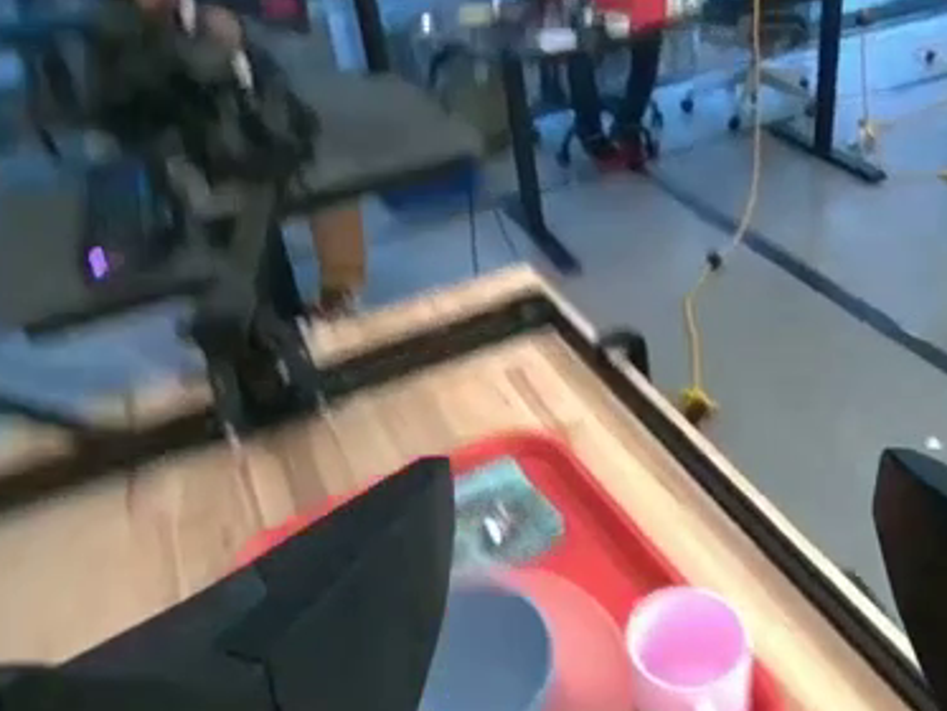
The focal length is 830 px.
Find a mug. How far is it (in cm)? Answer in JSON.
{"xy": [686, 631], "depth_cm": 61.9}
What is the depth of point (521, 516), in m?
0.804
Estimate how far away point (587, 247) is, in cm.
317.2
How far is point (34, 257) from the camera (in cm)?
126.4
